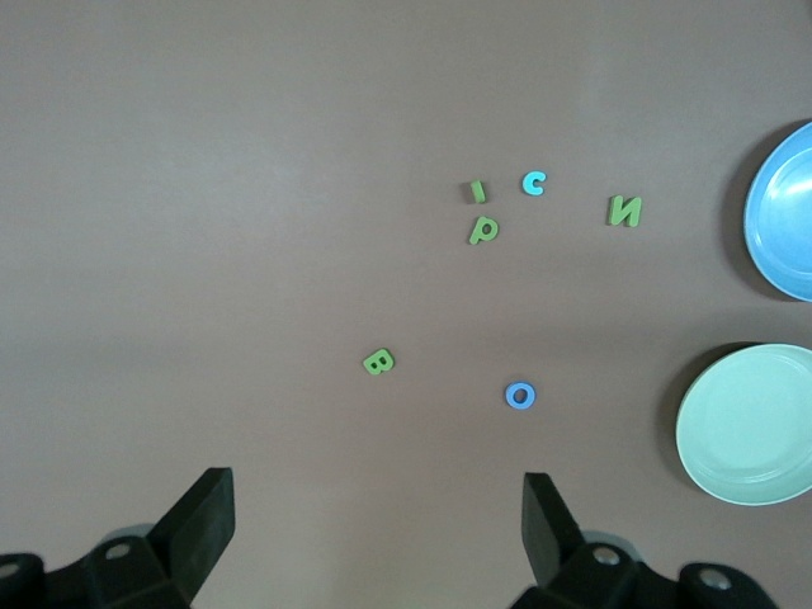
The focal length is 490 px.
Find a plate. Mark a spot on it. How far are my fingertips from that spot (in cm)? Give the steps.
Where the fingertips would meet: pixel (379, 495), depth ~ 16.4 cm
Plate: pixel (745, 412), depth ~ 58.0 cm
Ahead = object depth - fingertip depth = 58.0 - 16.4 = 41.6 cm
Right of the fingertips ~ 41.0 cm
Down from the fingertips ~ 6.0 cm
Straight-line distance = sqrt(ahead**2 + right**2 + down**2) = sqrt(41.6**2 + 41.0**2 + 6.0**2) = 58.7 cm
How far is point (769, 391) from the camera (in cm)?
57.4
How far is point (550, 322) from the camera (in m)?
0.569
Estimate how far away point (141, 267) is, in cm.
56.4
